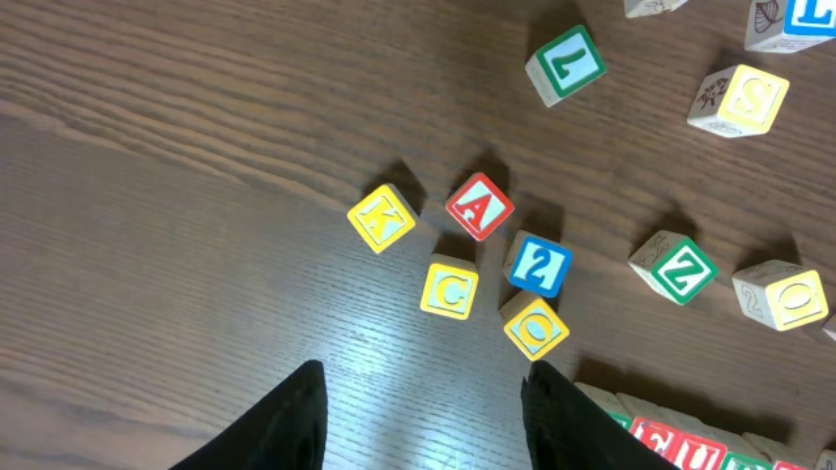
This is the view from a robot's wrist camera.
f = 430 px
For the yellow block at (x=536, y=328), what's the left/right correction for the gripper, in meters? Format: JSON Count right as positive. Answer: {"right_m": 0.069}
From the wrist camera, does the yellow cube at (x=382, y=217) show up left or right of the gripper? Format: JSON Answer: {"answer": "left"}
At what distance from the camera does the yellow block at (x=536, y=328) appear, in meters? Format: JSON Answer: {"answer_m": 0.253}
